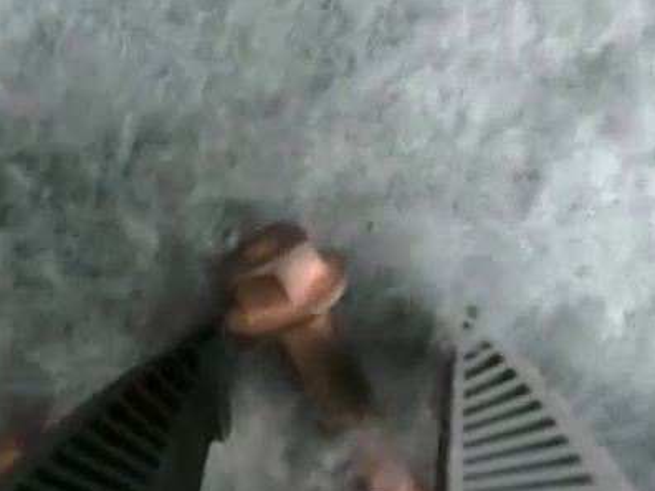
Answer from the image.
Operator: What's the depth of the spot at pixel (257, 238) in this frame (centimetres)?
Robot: 11.0 centimetres
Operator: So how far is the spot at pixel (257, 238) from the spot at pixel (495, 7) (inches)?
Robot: 2.0 inches
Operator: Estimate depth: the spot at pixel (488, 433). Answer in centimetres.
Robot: 10.5 centimetres
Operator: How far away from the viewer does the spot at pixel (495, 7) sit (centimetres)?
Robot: 11.6 centimetres
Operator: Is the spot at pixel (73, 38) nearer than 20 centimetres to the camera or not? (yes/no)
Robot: yes
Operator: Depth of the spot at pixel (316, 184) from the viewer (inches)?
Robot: 4.4 inches
